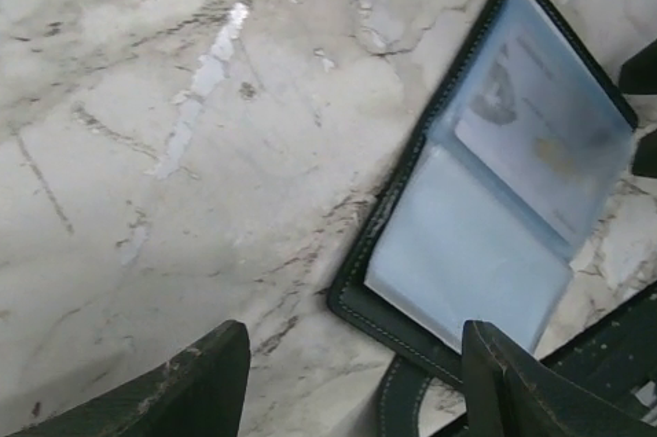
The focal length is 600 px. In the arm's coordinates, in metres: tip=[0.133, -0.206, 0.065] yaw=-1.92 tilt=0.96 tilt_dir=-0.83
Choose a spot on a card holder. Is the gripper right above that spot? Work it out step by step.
Card holder: pixel (435, 151)
Where the gripper would land: (267, 307)
Gap right in the picture ≈ 0.063 m
Gap up in the picture ≈ 0.054 m
Picture right, in the arm's axes = (cos(yaw), sin(yaw)) = (cos(-1.92), sin(-1.92)) = (-0.342, -0.940)
Picture up, in the arm's axes = (-sin(yaw), cos(yaw)) = (0.940, -0.342)
Move = gap right · picture right + gap up · picture up = 0.063 · (-0.342, -0.940) + 0.054 · (0.940, -0.342) = (0.029, -0.078) m
New position = tip + move = (0.133, -0.206) + (0.029, -0.078) = (0.162, -0.284) m
Length of the move = √(0.029² + (-0.078)²) = 0.083 m
Lined up (within 0.02 m)? 0.083 ≥ 0.02, so no
